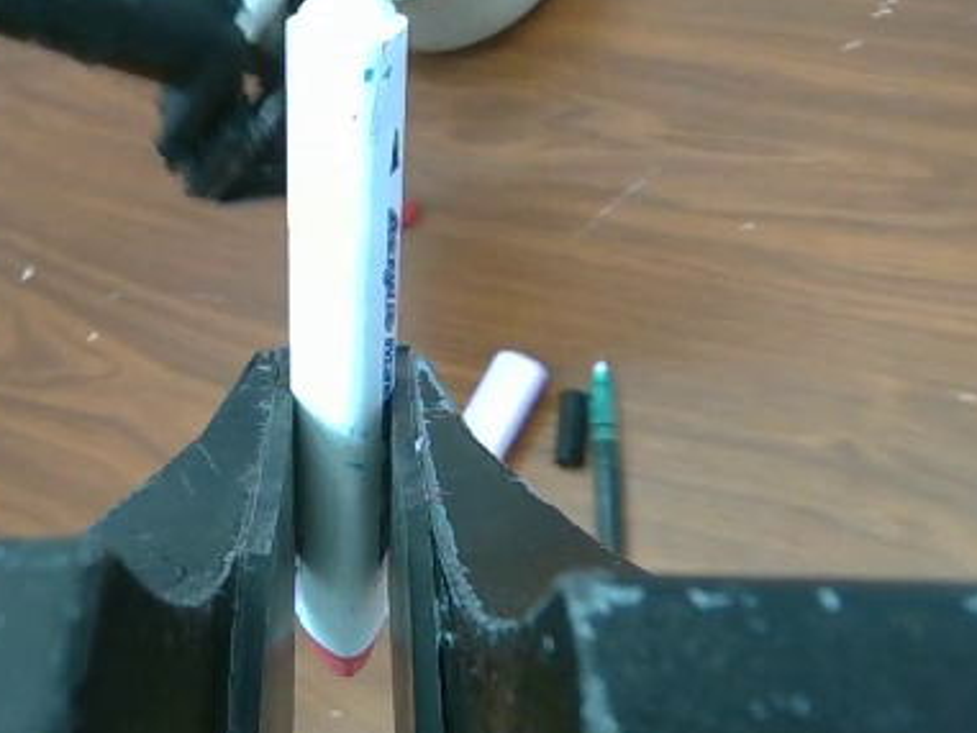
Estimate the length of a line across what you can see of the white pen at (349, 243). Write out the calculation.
Actual size: about 1.2 cm
Endpoints: (288, 243), (398, 243)
Size in pixels = 398 - 288 = 110 px
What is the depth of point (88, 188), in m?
0.646
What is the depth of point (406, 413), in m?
0.116
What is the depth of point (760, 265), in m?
0.407
